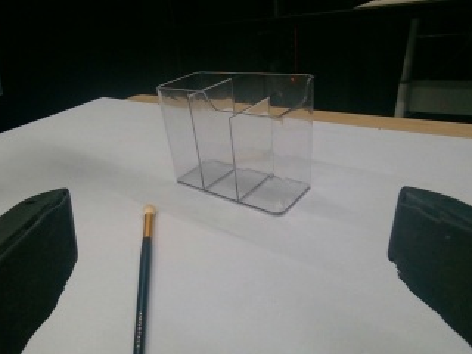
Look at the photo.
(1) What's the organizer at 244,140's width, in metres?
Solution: Around 0.133 m, I'd say.
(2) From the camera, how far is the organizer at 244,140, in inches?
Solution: Estimated at 9.9 in.
